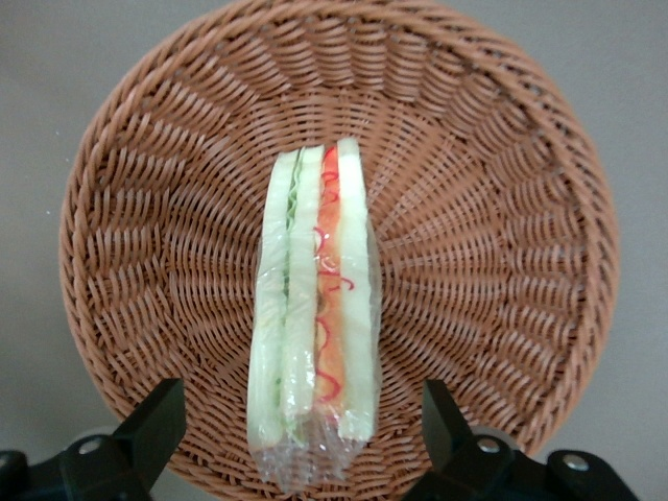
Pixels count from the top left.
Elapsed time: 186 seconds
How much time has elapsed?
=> The elapsed time is 186 seconds.
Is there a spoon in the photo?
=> No, there is no spoon in the photo.
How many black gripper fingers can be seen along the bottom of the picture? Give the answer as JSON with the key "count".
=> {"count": 2}
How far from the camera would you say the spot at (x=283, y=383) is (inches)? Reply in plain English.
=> Maybe 6.1 in.
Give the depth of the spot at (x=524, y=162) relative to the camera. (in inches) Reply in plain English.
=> The depth is 8.3 in.
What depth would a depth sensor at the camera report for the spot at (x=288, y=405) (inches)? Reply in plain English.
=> 5.9 in, roughly.
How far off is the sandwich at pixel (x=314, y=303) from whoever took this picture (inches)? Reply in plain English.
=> About 6.5 in from the camera.
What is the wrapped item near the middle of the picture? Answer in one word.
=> Sandwich
